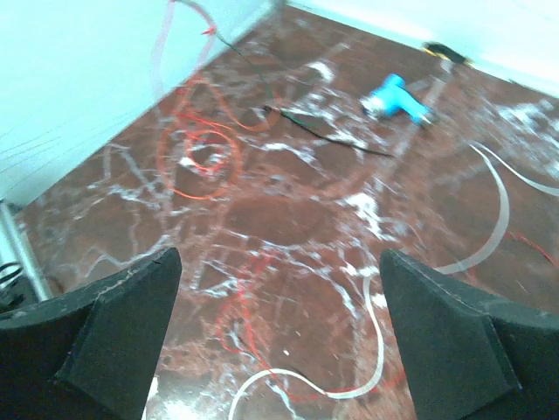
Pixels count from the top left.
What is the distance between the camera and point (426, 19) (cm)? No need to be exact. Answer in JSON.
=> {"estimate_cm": 56}
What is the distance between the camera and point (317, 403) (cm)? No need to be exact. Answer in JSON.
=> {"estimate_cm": 35}
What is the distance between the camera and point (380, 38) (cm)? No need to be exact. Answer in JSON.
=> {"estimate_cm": 61}
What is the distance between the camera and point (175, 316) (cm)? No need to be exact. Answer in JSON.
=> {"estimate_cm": 44}
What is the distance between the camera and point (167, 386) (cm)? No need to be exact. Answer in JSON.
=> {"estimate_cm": 40}
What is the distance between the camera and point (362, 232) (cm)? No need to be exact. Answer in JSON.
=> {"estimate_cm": 43}
